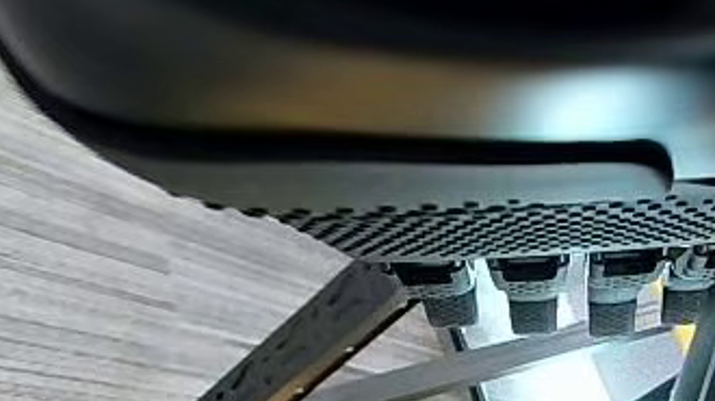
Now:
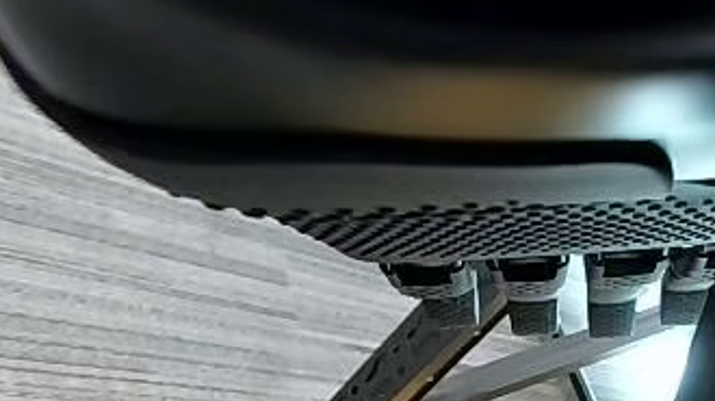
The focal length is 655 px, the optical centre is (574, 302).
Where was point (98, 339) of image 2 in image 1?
out of view
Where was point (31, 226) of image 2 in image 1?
out of view
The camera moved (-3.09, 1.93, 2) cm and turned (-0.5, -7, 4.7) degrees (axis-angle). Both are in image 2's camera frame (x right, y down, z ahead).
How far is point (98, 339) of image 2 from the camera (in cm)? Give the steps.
Match in image 1: out of view, so can't triangulate
Depth by eye ≈ 77.7 cm
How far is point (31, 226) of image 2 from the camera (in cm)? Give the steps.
Match in image 1: out of view, so can't triangulate
Depth by eye ≈ 80.2 cm
